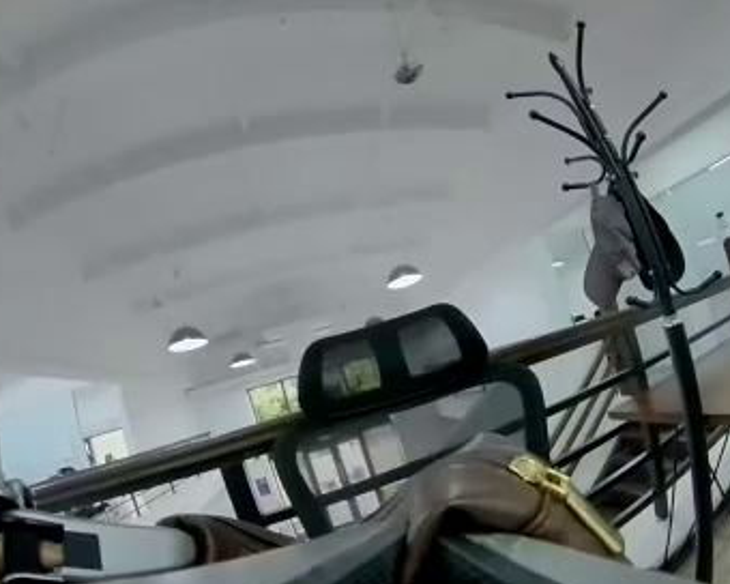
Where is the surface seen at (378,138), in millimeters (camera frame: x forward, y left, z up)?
(3564, -121, 1708)

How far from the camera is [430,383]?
0.564 metres

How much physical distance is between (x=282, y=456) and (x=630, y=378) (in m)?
1.194

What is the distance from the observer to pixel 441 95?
3.136 metres

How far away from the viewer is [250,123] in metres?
2.988

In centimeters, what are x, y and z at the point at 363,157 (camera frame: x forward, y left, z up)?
(380.2, 3.7, 157.2)

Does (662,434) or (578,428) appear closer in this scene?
(662,434)

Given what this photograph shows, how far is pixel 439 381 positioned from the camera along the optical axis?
1.843 ft

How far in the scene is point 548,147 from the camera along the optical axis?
9.856 ft

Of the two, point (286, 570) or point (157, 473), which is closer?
point (286, 570)

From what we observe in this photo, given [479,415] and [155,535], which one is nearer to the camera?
[155,535]

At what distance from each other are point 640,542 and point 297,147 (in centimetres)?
405.6

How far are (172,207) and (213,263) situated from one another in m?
0.952

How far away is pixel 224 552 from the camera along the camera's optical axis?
0.138 metres

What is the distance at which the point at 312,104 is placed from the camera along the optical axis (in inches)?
117.14

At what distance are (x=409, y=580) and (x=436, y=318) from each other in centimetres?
54.9

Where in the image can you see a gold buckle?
(555, 488)

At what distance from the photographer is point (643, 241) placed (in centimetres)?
55.8
